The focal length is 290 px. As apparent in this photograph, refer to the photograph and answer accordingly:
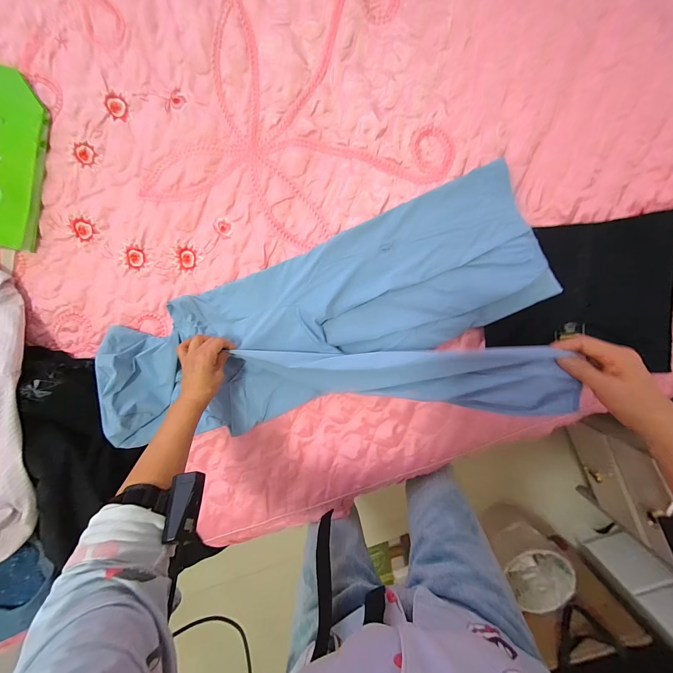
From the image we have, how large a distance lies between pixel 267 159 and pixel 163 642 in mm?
654

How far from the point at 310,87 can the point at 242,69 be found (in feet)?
0.419

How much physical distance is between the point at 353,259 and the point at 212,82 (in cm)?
41.3

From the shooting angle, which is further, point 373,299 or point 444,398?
point 373,299

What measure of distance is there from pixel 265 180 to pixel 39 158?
0.449m

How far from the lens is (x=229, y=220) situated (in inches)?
21.20

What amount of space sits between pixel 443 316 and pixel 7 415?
0.785 m

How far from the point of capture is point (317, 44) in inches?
19.50

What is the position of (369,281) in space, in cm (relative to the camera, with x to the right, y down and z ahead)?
(6.1, -9.9, 51.7)

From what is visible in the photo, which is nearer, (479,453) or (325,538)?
(325,538)

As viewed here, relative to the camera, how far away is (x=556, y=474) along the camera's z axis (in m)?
1.161

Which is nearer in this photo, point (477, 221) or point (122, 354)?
point (477, 221)

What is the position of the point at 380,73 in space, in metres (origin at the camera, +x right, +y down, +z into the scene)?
(0.075, -0.455, 0.493)

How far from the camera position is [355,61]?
1.627ft

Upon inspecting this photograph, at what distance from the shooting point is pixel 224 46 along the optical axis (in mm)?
511

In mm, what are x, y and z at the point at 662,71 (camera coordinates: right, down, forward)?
(524, -426, 459)

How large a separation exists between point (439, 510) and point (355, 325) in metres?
0.397

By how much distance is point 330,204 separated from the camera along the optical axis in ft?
1.712

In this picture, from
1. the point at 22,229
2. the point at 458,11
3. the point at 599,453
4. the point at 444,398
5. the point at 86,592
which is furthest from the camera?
the point at 599,453

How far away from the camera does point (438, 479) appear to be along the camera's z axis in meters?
0.614

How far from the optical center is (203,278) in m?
0.560

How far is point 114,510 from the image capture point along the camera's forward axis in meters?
0.314

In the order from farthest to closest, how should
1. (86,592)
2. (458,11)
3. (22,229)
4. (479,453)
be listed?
(479,453) > (22,229) > (458,11) > (86,592)
